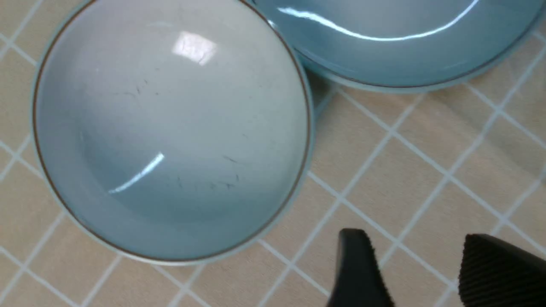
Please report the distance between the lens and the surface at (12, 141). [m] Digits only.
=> 0.216
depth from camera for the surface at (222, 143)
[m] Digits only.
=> 0.215
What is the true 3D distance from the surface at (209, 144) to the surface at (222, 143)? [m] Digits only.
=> 0.008
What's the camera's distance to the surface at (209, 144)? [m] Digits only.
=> 0.216
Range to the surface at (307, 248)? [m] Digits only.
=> 0.218
